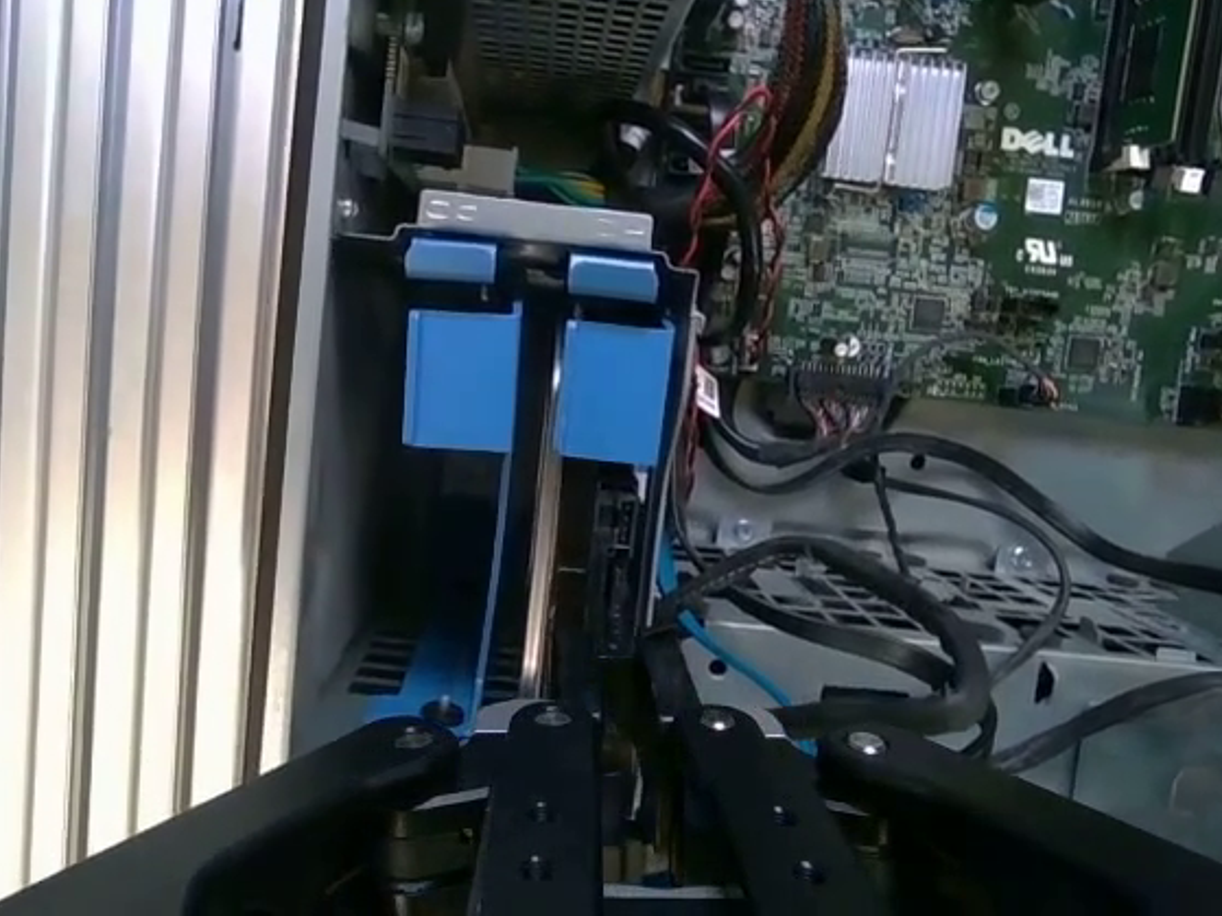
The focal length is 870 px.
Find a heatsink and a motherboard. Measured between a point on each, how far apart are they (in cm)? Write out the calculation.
Heatsink: at (903, 106), depth ~ 29.0 cm
Motherboard: at (1074, 226), depth ~ 30.1 cm
Gap in the image plane ~ 7.5 cm
Depth gap = 30.1 - 29.0 = 1.1 cm
Straight-line distance = sqrt(gap in the image plane**2 + depth gap**2) = sqrt(7.5**2 + 1.1**2) = 7.6 cm
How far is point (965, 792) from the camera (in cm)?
9.0
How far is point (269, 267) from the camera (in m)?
0.318
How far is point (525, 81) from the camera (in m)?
0.255
